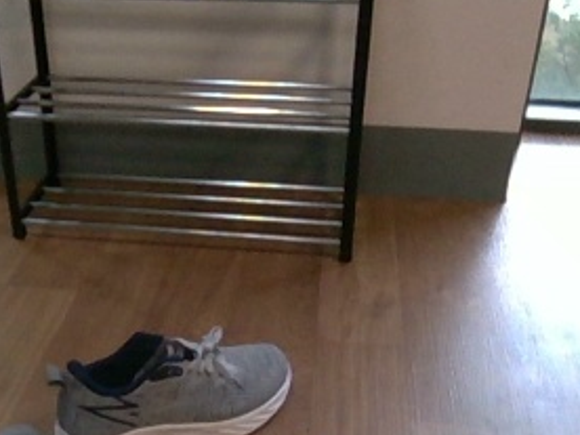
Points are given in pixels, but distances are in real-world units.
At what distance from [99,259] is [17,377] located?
287 mm

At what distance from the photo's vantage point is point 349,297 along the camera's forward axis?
1115mm

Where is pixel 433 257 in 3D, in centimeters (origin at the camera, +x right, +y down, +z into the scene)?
(20.3, 5.9, 122.9)

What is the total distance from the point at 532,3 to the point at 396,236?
36.8cm

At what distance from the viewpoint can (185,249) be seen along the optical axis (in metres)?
1.21

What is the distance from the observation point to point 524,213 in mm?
1380

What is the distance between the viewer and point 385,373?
958mm

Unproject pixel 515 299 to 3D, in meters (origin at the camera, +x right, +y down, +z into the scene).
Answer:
(0.295, 0.110, 1.134)

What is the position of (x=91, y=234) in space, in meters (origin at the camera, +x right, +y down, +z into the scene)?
(-0.296, 0.024, 1.235)

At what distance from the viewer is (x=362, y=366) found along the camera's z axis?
96.8 centimetres

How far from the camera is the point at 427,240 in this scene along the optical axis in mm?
1277

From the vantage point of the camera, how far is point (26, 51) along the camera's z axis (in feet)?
4.34

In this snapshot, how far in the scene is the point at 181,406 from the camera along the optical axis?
0.79 metres

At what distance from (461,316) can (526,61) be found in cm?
41.7

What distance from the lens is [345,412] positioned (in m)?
0.89
